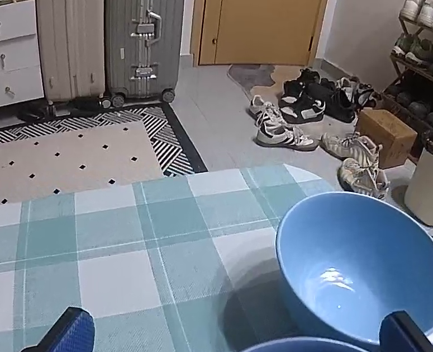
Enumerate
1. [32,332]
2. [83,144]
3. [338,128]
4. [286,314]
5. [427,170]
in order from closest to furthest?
[32,332] → [286,314] → [427,170] → [83,144] → [338,128]

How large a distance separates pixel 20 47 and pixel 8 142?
0.508 m

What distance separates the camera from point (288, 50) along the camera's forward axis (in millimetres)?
2718

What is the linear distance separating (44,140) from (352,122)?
73.22 inches

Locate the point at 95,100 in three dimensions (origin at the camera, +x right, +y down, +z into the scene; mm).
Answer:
(-700, -447, 1869)

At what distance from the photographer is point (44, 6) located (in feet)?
4.425

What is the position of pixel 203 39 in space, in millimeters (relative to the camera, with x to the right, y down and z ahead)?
(-103, -1015, 2398)

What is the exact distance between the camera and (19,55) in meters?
1.447

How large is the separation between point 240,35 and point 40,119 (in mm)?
1571

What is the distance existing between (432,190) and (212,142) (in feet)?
3.624

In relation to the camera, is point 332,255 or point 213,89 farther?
point 213,89

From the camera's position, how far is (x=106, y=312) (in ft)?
1.095

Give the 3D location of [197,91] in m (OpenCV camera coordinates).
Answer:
(-0.128, -0.556, 2.216)

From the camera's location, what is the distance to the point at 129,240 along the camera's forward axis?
41.9cm

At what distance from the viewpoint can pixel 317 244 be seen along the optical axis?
14.65 inches

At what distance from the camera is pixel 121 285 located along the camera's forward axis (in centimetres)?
36.3

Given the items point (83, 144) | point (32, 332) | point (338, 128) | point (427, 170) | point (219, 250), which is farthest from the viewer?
point (338, 128)

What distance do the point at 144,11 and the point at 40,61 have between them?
0.583 metres

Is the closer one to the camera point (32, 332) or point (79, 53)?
point (32, 332)

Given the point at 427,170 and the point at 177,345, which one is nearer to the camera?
the point at 177,345

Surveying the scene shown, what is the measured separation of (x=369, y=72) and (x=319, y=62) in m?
0.599

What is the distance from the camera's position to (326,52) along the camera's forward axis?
2.902 metres

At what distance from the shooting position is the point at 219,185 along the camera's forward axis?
53.0 cm
